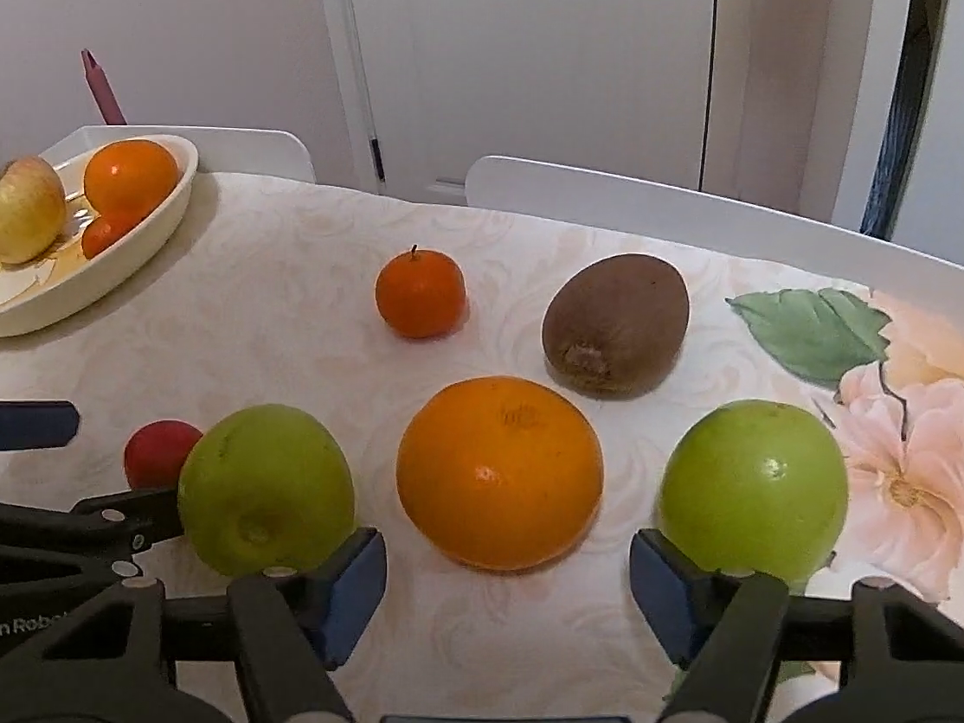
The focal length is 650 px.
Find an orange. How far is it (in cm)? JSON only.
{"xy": [502, 471], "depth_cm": 16.4}
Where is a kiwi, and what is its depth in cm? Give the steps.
Pixel: (617, 319)
Endpoints: (543, 325), (686, 325)
Size in the image = 686 - 543 = 143 px
Physical size: about 5.1 cm
Distance from the camera = focal length * physical size / size in the image = 650 * 5.1 / 143 = 23.2 cm
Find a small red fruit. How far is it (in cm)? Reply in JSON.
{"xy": [156, 452], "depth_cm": 19.7}
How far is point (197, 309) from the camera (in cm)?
28.8
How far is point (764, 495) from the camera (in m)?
0.149
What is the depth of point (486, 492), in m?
0.163
